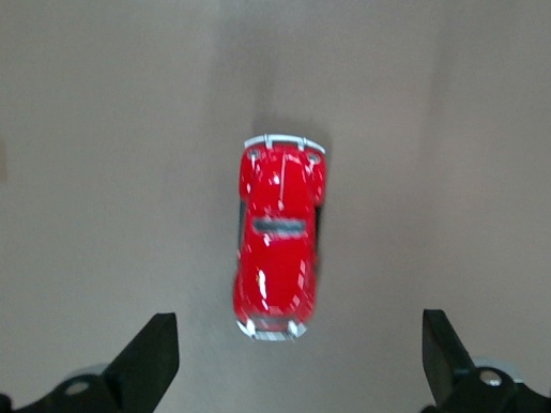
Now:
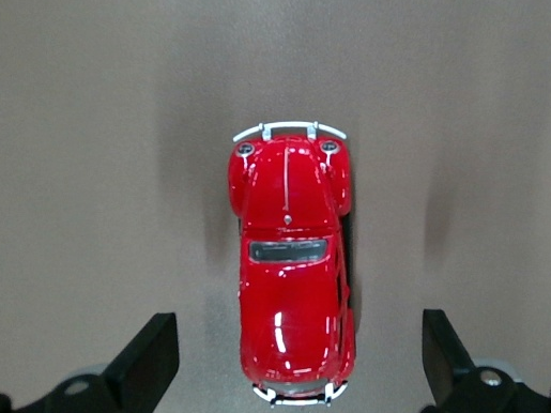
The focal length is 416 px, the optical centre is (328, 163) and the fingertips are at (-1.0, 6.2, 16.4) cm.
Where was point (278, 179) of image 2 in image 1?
[277, 178]
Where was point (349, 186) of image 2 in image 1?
[323, 184]
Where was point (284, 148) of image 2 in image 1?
[282, 156]
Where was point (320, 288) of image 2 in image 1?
[298, 254]
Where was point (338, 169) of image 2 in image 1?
[318, 173]
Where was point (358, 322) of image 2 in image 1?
[320, 278]
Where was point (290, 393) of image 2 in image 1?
[266, 329]
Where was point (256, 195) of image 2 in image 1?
[260, 187]
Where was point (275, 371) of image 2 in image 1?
[258, 311]
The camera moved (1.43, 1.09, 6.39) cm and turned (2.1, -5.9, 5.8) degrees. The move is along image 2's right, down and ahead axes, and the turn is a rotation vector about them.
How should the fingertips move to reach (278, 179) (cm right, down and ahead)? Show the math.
Same point in image 1: (277, 178)
Lens distortion: small
With the camera's turn undone = (277, 178) rotated by (-2.1, 5.9, -5.8) degrees = (322, 196)
Parallax in x = 322 - 278 = 44 px
Pixels from centre = 322 - 328 = -6 px
Depth = (focal length · move right - pixels from centre · move ahead) / parallax = (416 · 1.43 - (-6) · 6.39) / 44 = (594.88 - (-38.34)) / 44 = 633.22 / 44 = 14.4 cm
Right of the camera = (x - centre x) · depth / focal length = (278 - 328) · 14.4 / 416 = -1.7 cm
Down from the camera = (y - centre y) · depth / focal length = (179 - 163) · 14.4 / 416 = 0.6 cm
From the fingertips = (right, down, depth) - fingertips = (-1.7, 0.6, 14.4) - (-1.0, 6.2, 16.4) = (-0.7, -5.6, -2.0) cm
Would closing now pinch that exact spot? no
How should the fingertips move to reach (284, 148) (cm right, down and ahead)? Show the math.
Same point in image 1: (282, 156)
Lens distortion: small
With the camera's turn undone = (282, 156) rotated by (-2.1, 5.9, -5.8) degrees = (325, 174)
Parallax in x = 325 - 284 = 41 px
Pixels from centre = 325 - 328 = -3 px
Depth = (focal length · move right - pixels from centre · move ahead) / parallax = (416 · 1.43 - (-3) · 6.39) / 41 = (594.88 - (-19.17)) / 41 = 614.05 / 41 = 15.0 cm
Right of the camera = (x - centre x) · depth / focal length = (284 - 328) · 15.0 / 416 = -1.6 cm
Down from the camera = (y - centre y) · depth / focal length = (148 - 163) · 15.0 / 416 = -0.5 cm
From the fingertips = (right, down, depth) - fingertips = (-1.6, -0.5, 15.0) - (-1.0, 6.2, 16.4) = (-0.6, -6.7, -1.4) cm
Would closing now pinch that exact spot? no
